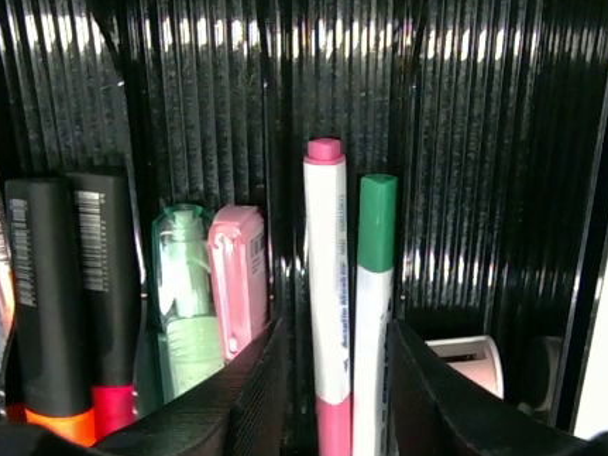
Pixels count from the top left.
measured distance the green pen at (x=374, y=301) to the surface at (x=309, y=144) - 6 cm
measured distance the pink pen at (x=326, y=287) to the surface at (x=107, y=124) - 9 cm
measured distance the surface at (x=148, y=270) to the surface at (x=359, y=198) - 7 cm
measured distance the surface at (x=360, y=236) to the surface at (x=467, y=324) - 5 cm
